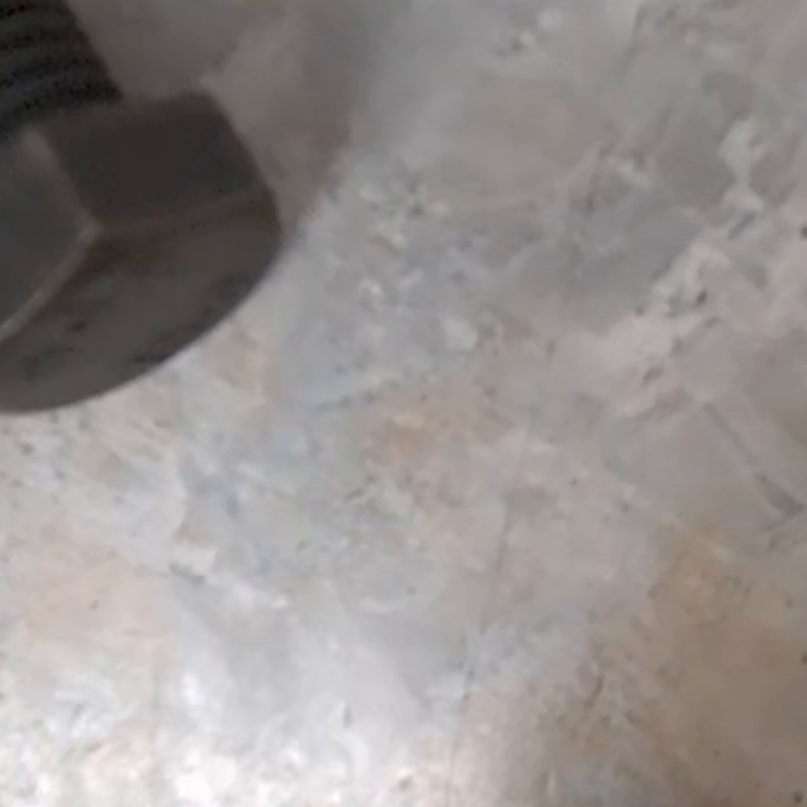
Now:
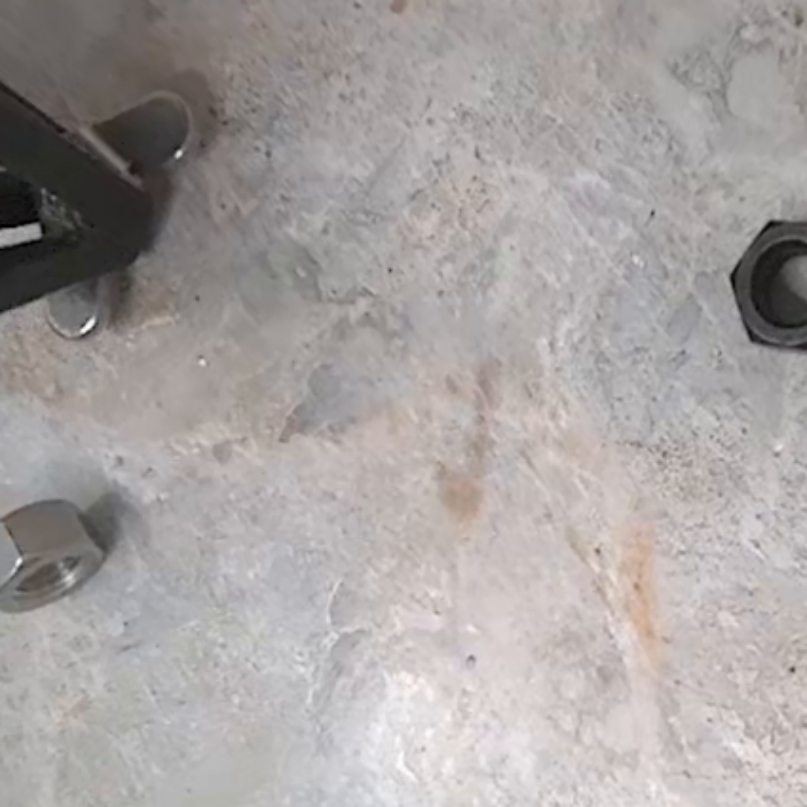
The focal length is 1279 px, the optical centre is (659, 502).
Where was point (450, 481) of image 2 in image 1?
out of view
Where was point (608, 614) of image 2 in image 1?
out of view
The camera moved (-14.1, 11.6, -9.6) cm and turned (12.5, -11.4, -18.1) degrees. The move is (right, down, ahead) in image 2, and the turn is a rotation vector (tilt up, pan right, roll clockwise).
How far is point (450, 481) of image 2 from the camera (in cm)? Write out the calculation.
Match in image 1: out of view, so can't triangulate
Depth ≈ 26.0 cm
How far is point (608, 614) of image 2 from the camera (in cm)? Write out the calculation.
Match in image 1: out of view, so can't triangulate
Depth ≈ 24.8 cm
